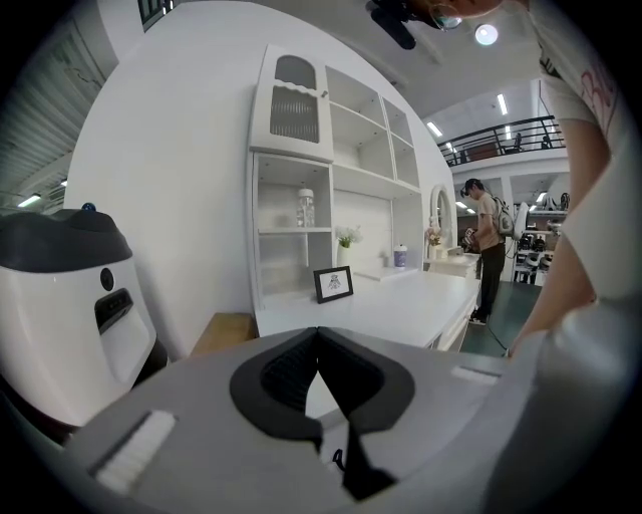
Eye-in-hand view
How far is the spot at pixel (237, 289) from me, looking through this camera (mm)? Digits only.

618

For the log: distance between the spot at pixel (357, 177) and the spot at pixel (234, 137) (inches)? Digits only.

24.3

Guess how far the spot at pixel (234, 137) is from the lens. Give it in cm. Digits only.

54.7

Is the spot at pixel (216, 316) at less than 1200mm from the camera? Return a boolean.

true

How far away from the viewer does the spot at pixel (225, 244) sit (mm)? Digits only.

585

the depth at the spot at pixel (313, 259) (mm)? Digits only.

689

